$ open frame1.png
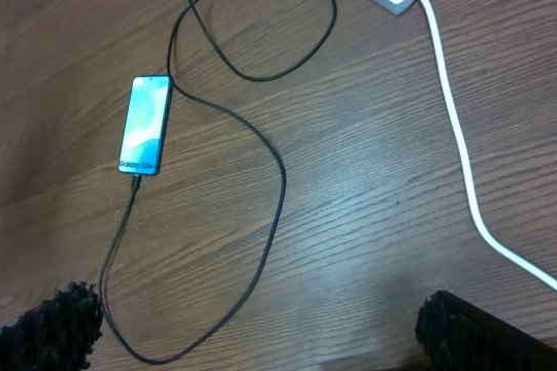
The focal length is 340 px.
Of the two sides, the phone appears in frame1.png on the left.
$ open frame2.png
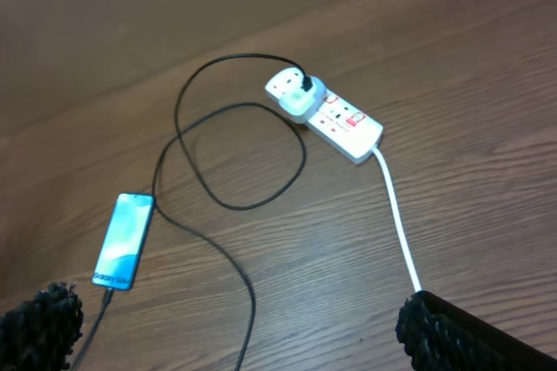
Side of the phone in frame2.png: left.
